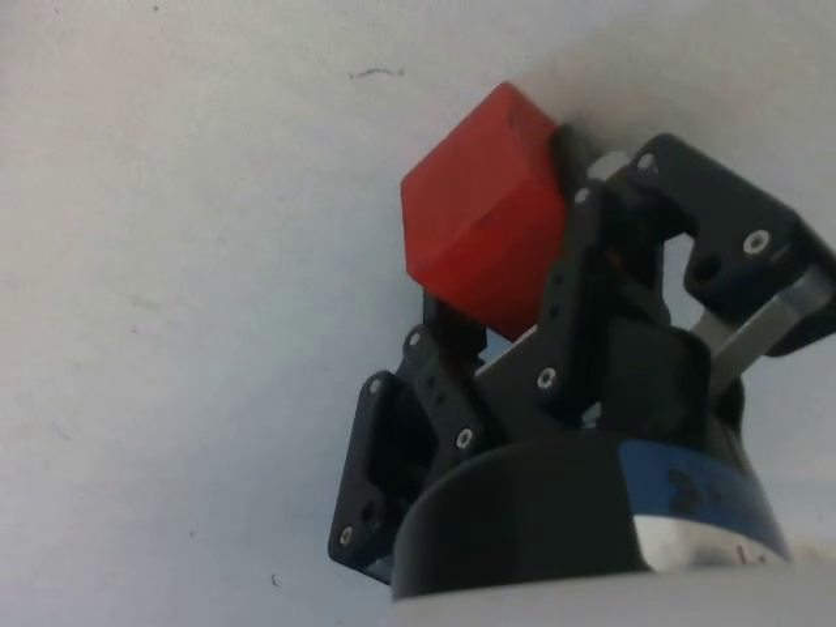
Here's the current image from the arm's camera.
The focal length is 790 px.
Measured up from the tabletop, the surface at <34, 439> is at 0.00 metres.
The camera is 0.22 metres above the tabletop.
